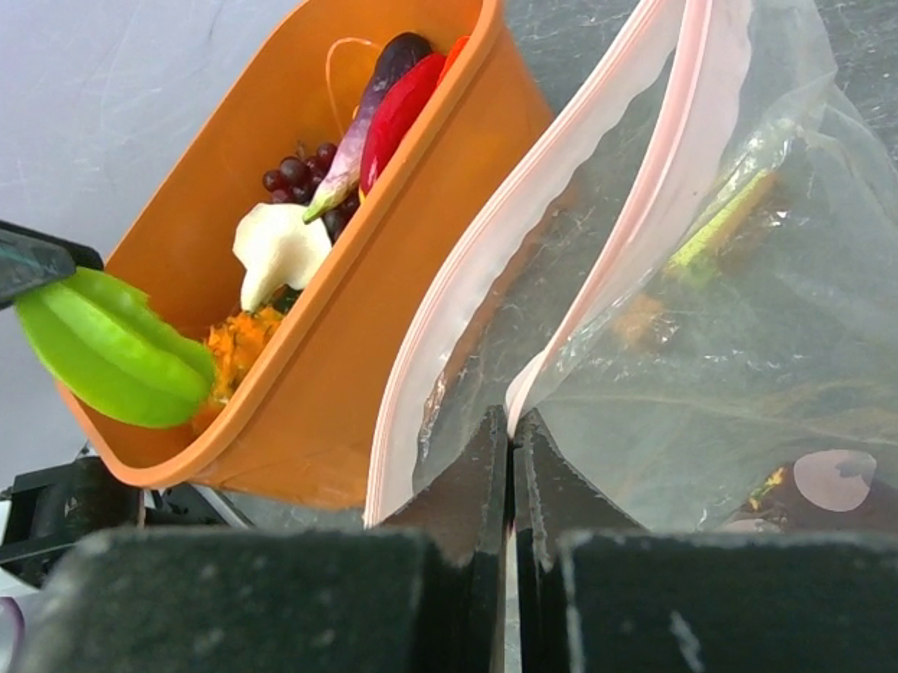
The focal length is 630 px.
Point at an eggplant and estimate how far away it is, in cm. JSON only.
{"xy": [408, 46], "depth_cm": 48.1}
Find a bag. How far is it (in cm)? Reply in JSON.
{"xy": [864, 392], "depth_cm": 31.9}
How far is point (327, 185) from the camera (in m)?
0.480
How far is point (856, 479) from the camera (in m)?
0.309
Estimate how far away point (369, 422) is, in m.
0.403
